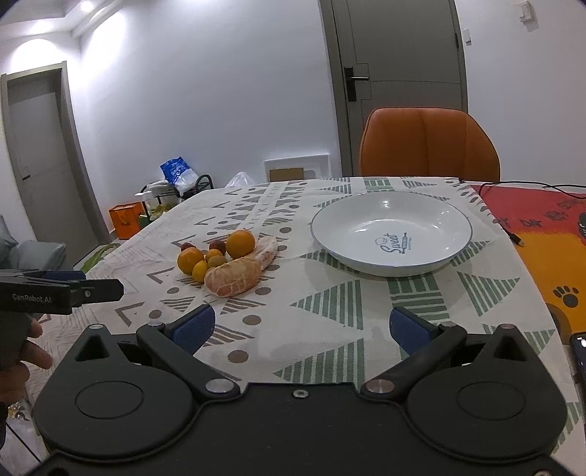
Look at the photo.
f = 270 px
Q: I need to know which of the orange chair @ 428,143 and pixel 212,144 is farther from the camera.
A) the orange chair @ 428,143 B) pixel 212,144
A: B
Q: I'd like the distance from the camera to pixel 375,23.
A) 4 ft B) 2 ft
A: A
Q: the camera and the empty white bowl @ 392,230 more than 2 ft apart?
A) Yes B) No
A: B
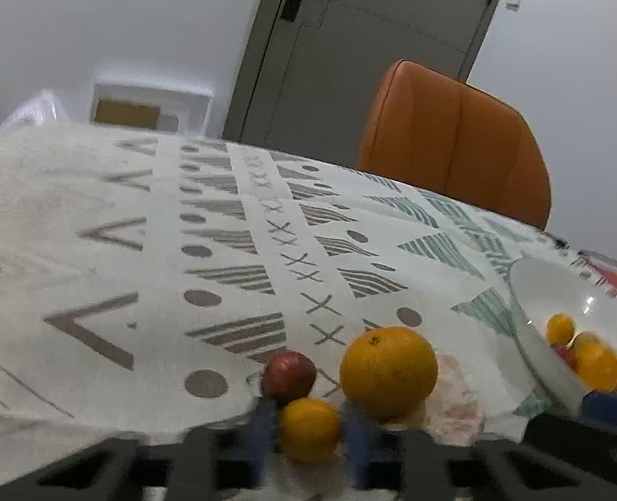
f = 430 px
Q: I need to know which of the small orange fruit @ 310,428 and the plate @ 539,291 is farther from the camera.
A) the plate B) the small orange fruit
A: A
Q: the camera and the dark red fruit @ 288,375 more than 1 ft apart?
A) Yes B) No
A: B
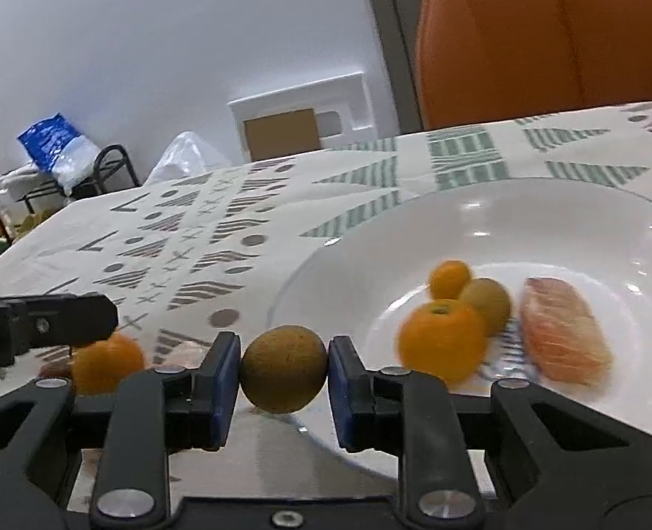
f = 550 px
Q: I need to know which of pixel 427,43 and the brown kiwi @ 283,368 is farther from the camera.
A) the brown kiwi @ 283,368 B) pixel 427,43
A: B
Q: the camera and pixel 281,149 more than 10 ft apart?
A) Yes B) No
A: B
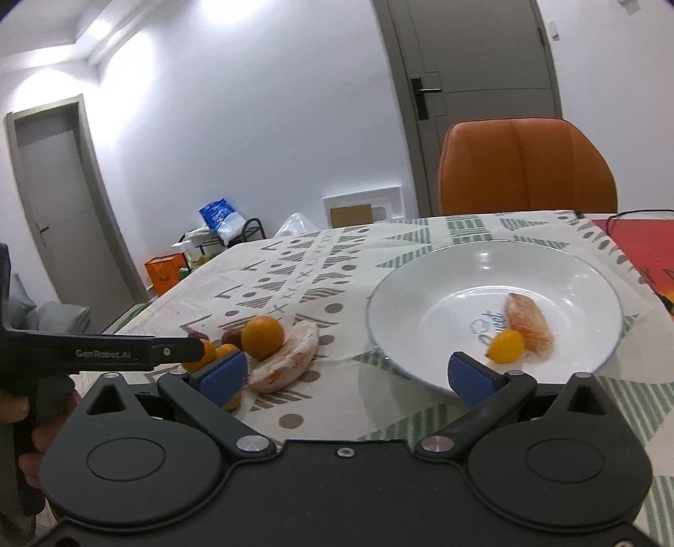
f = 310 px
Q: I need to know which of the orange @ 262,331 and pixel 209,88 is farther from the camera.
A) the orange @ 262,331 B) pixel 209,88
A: B
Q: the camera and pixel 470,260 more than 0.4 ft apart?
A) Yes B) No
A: A
